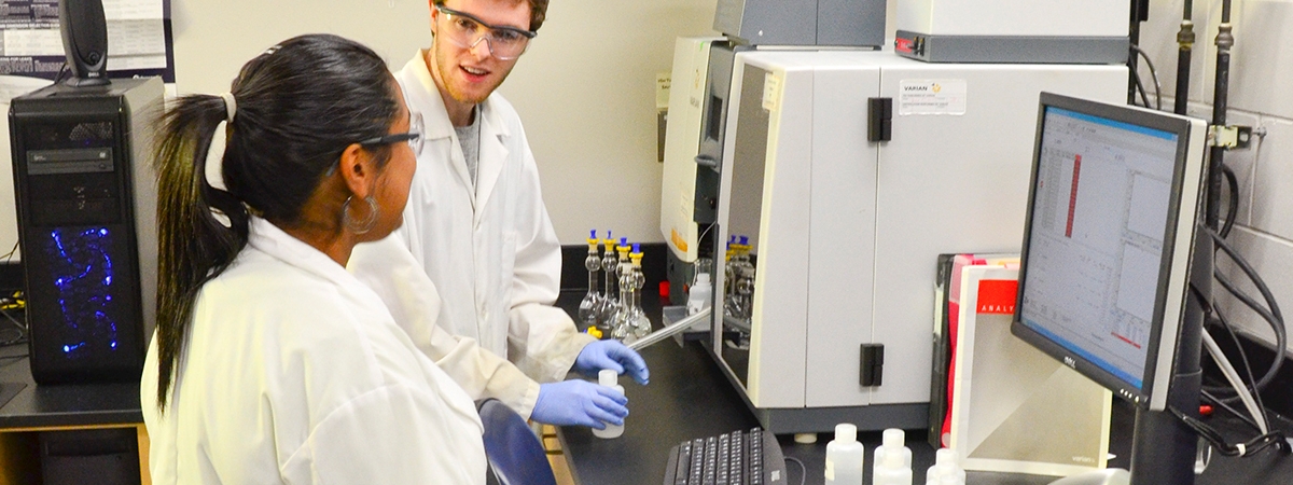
> Give the true size of the clear glass bottle at (593, 285) along its longest axis. In feet, please.
0.6
> How far is the eyeglasses at (393, 140) away from the black computer tower at (86, 225) in feet?
3.5
> Tell me how wide the black computer tower at (86, 225) is. In feet, please.
0.7
